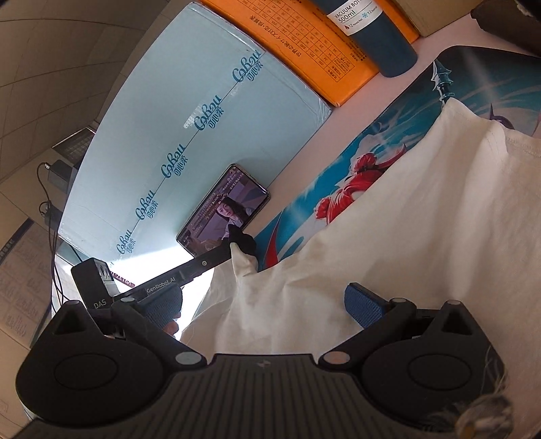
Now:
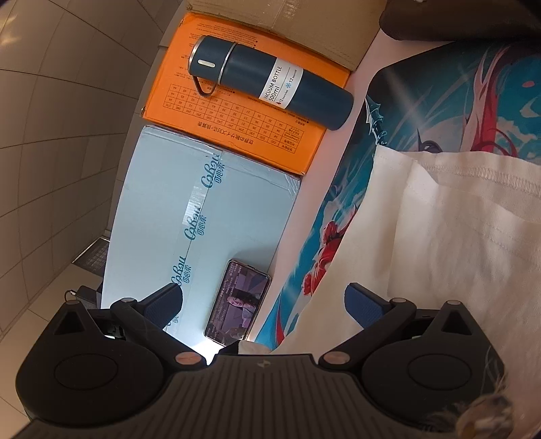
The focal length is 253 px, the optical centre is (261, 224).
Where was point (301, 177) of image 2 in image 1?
[333, 108]
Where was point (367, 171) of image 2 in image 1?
[425, 119]
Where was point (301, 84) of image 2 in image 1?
[375, 21]
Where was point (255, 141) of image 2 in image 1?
[303, 55]
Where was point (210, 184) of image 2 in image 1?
[240, 79]
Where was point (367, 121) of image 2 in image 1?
[432, 79]
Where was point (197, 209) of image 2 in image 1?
[216, 100]
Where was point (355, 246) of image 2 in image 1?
[402, 179]
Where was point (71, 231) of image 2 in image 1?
[59, 115]
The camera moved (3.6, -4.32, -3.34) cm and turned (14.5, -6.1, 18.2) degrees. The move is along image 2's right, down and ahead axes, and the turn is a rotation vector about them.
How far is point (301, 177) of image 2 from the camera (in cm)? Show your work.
In image 1: (333, 108)
Lens distortion: too large to triangulate
Estimated depth ≈ 41.5 cm
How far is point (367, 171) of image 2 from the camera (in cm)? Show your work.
In image 1: (425, 119)
Lens distortion: too large to triangulate
Estimated depth ≈ 21.7 cm
